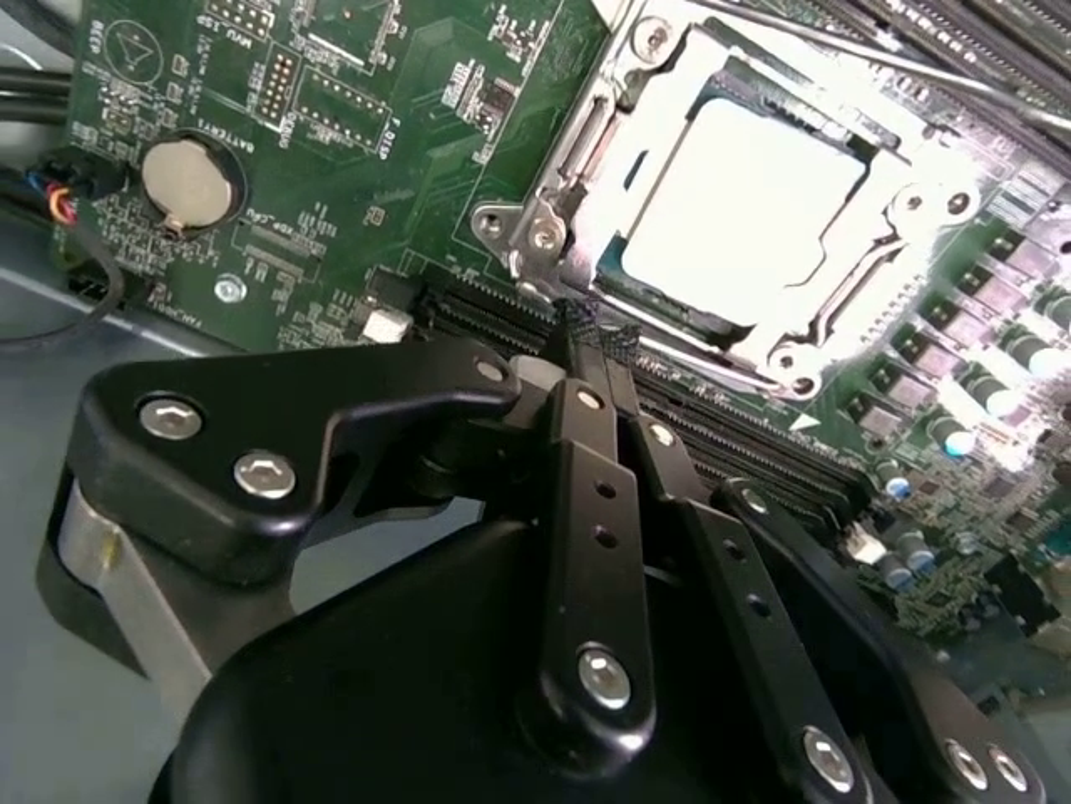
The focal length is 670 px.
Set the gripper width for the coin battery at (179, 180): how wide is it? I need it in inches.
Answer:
0.9in.
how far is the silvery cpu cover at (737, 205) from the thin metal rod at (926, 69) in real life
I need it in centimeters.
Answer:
4.6cm.
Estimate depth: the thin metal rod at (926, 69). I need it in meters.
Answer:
0.138m.
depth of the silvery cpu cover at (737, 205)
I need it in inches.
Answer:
5.8in.
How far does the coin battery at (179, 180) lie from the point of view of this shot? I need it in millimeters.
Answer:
150mm.
